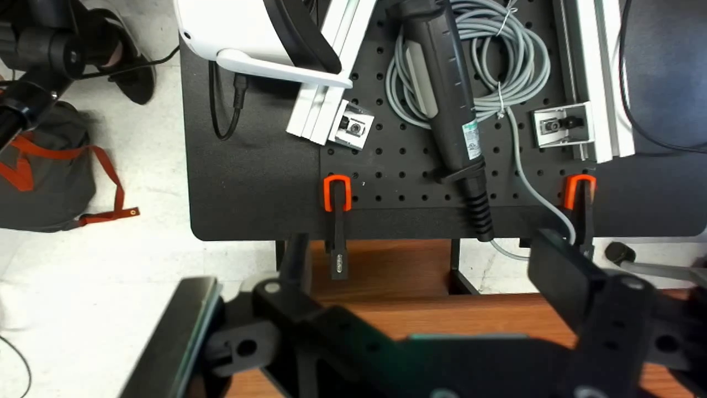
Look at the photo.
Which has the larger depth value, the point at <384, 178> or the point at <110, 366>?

the point at <110, 366>

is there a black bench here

yes

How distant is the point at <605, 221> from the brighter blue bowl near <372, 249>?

brighter blue bowl not visible

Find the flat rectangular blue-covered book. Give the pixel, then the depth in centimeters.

no flat rectangular blue-covered book in this image

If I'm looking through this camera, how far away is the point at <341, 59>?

36 centimetres

